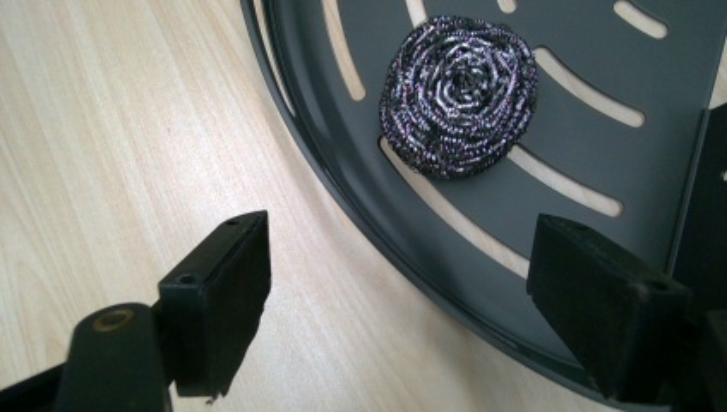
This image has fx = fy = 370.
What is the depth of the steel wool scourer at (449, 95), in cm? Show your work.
Actual size ≈ 5.4 cm
Edges: (388, 75), (529, 123)
Apparent size = √((529 − 388)² + (123 − 75)²) = 149 px
Depth = focal length × actual size / apparent size = 370 × 5.4 / 149 = 13.4 cm
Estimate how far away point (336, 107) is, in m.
0.178
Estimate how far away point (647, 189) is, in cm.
15.9
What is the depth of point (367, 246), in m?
0.172
